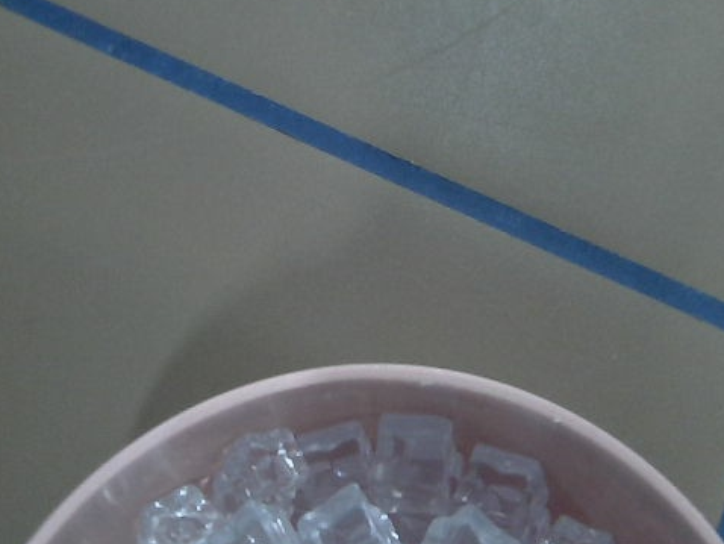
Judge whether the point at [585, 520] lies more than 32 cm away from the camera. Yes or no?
No

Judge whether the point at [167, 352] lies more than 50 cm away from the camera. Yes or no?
No

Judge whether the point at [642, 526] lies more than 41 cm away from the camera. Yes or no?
No

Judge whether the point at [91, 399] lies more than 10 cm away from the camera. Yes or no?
Yes

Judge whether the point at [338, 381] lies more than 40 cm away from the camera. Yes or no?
No

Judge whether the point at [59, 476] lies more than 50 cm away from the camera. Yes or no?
No

